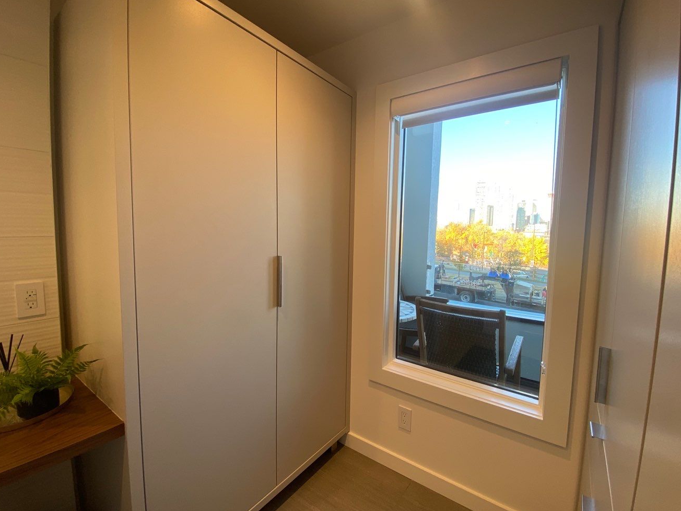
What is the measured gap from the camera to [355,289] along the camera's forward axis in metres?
1.85

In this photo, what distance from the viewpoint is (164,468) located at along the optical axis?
1063mm

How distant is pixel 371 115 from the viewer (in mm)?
1734

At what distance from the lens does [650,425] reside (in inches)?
17.1

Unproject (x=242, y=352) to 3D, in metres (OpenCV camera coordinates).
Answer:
(-0.41, 0.41, 1.28)

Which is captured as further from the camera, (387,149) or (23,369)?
(387,149)

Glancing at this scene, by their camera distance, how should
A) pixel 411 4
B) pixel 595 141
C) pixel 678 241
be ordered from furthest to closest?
pixel 411 4, pixel 595 141, pixel 678 241

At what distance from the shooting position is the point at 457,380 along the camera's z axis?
1.60 metres

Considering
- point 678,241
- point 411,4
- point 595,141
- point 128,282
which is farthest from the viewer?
point 411,4

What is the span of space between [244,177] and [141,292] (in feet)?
1.83

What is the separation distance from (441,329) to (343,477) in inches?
40.3

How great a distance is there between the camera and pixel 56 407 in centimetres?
105

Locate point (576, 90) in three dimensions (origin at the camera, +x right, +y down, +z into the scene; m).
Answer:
(0.93, -0.65, 1.12)

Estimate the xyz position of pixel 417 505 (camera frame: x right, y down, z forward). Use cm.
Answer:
(40, 130, 152)

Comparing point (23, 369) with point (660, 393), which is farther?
point (23, 369)

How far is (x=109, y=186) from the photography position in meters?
0.94

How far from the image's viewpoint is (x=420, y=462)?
167cm

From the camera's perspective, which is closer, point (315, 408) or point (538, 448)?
point (538, 448)

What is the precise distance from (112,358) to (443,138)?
175 cm

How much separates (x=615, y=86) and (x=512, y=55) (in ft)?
1.36

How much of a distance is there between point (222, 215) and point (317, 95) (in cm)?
83

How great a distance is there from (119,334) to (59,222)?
70 centimetres

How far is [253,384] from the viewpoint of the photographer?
52.3 inches
